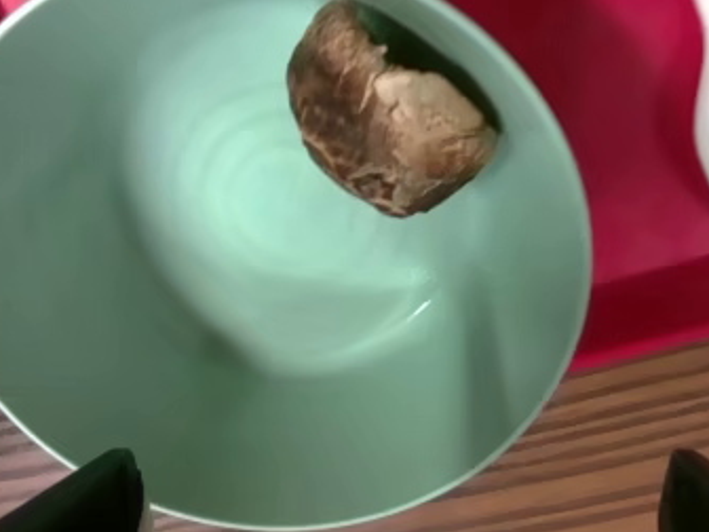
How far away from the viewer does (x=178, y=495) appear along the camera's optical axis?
15.3cm

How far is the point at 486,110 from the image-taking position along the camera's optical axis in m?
0.13

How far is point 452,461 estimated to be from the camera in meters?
0.15

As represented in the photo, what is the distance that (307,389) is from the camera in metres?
0.18

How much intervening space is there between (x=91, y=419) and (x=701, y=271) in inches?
5.85

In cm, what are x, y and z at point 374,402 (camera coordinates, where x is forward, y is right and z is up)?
(17.1, 0.5, -3.4)

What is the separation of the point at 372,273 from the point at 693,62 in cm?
9.0

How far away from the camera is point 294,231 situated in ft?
0.55

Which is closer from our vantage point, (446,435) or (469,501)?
(446,435)

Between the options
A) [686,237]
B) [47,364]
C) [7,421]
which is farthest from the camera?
[7,421]

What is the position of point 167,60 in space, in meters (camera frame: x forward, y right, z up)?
(0.144, -0.038, 0.043)

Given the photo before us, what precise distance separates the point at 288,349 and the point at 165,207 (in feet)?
0.16

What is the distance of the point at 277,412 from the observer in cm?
17.6

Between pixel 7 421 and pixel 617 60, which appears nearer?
pixel 617 60

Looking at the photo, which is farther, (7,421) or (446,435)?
(7,421)

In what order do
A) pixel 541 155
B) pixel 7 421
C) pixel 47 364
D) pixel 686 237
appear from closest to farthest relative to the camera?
1. pixel 541 155
2. pixel 47 364
3. pixel 686 237
4. pixel 7 421

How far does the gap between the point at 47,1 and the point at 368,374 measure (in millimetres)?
111

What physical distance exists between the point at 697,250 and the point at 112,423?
0.15 meters

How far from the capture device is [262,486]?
0.523 feet

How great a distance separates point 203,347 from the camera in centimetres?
18.0

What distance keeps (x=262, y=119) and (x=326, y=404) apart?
0.07 meters

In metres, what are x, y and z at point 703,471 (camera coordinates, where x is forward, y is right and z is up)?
(0.081, 0.043, -0.025)

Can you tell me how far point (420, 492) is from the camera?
14.6cm
